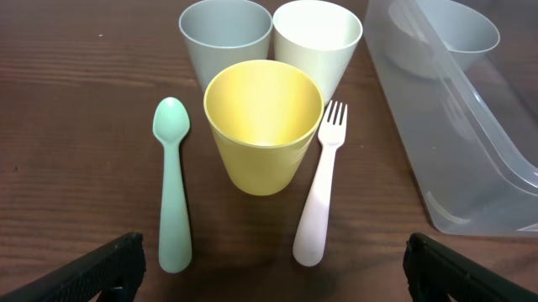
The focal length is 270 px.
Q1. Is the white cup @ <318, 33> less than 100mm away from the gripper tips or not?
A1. nope

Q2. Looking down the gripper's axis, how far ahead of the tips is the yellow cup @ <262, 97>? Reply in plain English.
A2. About 134mm.

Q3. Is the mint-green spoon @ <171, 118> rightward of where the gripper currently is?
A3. nope

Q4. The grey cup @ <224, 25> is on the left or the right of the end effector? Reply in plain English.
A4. The answer is left.

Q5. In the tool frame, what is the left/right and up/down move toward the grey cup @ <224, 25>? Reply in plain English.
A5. Move the gripper 42mm to the left and 67mm up.

